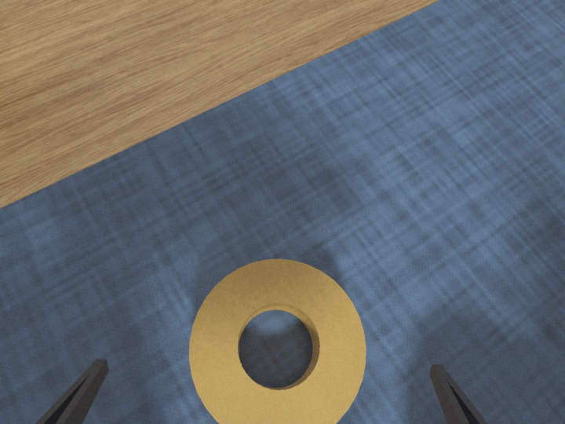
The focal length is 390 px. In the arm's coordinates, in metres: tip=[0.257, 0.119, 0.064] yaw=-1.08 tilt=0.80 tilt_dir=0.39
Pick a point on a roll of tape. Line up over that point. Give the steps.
Roll of tape: pixel (325, 329)
Spot straight below the gripper: (262, 368)
Offset right in the picture ≈ 0.024 m
Offset up in the picture ≈ 0.015 m
Picture right, in the arm's axes = (cos(yaw), sin(yaw)) = (cos(-1.08), sin(-1.08)) = (0.471, -0.882)
Picture up, in the arm's axes = (-sin(yaw), cos(yaw)) = (0.882, 0.471)
Move = offset right × picture right + offset up × picture up = 0.024 × (0.471, -0.882) + 0.015 × (0.882, 0.471) = (0.025, -0.014) m
Goal = tip + move = (0.257, 0.119) + (0.025, -0.014) = (0.282, 0.105) m
Distance to move = √(0.025² + (-0.014)²) = 0.029 m
Lined up before moving (within 0.02 m)? 0.029 ≥ 0.02, so no
